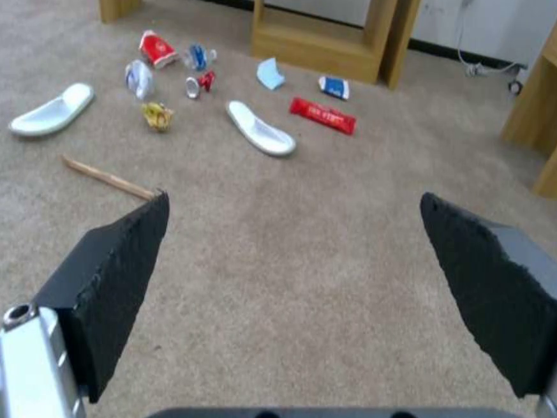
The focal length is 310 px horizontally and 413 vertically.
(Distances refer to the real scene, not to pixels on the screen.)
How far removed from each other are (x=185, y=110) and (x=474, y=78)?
164.3cm

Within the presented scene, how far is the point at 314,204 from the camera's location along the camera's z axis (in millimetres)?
778

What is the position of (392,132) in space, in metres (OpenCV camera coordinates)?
(0.412, -0.209, 1.114)

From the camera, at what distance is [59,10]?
1.350m

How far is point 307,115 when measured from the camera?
105.5cm

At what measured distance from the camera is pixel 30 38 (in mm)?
1113

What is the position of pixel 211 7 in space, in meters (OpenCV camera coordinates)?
(-0.400, -0.898, 1.782)

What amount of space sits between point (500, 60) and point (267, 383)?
7.251 ft

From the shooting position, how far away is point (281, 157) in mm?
886

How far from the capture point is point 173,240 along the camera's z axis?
2.052ft

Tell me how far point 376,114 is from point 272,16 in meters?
0.671

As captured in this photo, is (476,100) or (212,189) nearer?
(212,189)

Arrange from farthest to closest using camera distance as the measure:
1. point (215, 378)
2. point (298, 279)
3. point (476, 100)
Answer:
1. point (476, 100)
2. point (298, 279)
3. point (215, 378)

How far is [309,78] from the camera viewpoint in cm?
130.8

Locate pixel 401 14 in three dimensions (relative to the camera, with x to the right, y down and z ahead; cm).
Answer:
(52.4, -62.6, 130.3)

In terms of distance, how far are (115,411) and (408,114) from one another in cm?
122.1

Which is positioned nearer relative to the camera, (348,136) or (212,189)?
(212,189)

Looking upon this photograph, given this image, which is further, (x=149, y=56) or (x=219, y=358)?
(x=149, y=56)

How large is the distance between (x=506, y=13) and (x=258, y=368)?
85.87 inches

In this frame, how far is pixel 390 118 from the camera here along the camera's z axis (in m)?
1.193

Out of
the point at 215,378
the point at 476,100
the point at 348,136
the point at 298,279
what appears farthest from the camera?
the point at 476,100

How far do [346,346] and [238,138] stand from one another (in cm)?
56.0

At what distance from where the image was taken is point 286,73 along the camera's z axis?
129.7cm
